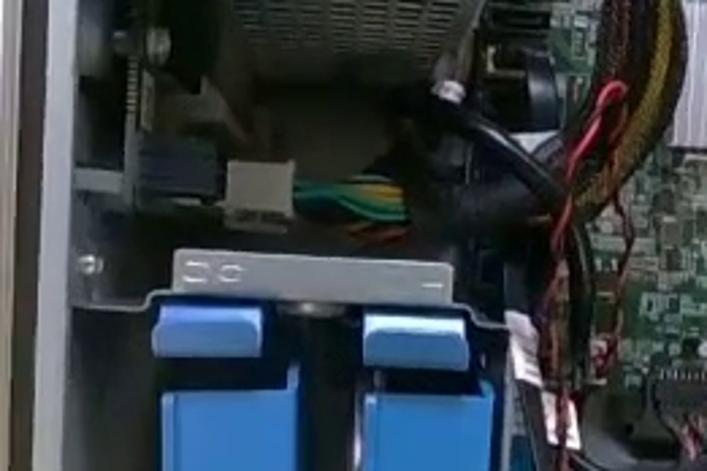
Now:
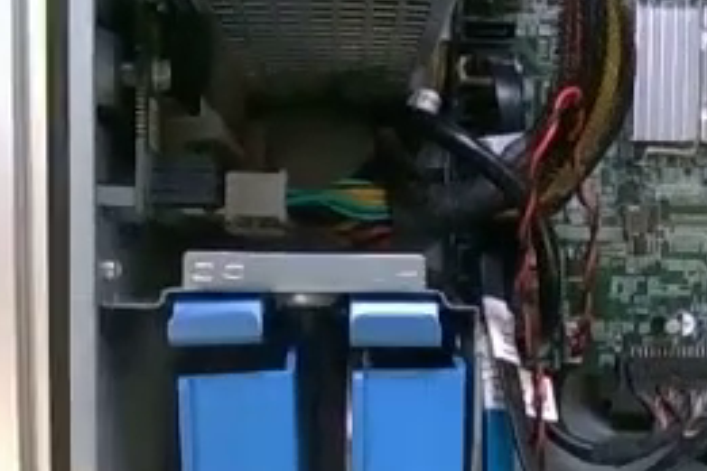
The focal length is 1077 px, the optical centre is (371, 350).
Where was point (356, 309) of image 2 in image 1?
[371, 324]
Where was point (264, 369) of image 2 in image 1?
[262, 388]
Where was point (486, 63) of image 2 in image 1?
[518, 54]
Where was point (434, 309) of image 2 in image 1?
[461, 327]
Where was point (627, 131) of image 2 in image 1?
[668, 134]
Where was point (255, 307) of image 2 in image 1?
[254, 315]
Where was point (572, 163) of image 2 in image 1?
[611, 167]
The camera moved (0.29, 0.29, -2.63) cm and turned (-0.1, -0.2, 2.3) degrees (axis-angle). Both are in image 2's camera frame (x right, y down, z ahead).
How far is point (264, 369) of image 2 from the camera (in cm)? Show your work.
Same point in image 1: (262, 388)
Lens distortion: small
Without the rotation = (262, 388) rotated by (0.1, 0.2, -2.3) degrees = (267, 390)
Disparity in y = 390 - 369 = 21 px
Pixels from centre = 390 - 350 = 40 px
Depth = (focal length × move down - pixels from centre × move ahead) / disparity = (1077 × 0.29 - 40 × (-2.63)) / 21 = (312.33 - (-105.2)) / 21 = 417.53 / 21 = 19.9 cm
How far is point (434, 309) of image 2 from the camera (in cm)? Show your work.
Same point in image 1: (461, 327)
Lens distortion: small
Without the rotation = (461, 327) rotated by (0.1, 0.2, -2.3) degrees = (464, 321)
Disparity in x = 464 - 434 = 30 px
Pixels from centre = 464 - 371 = 93 px
Depth = (focal length × move right - pixels from centre × move ahead) / disparity = (1077 × 0.29 - 93 × (-2.63)) / 30 = (312.33 - (-244.59)) / 30 = 556.92 / 30 = 18.6 cm
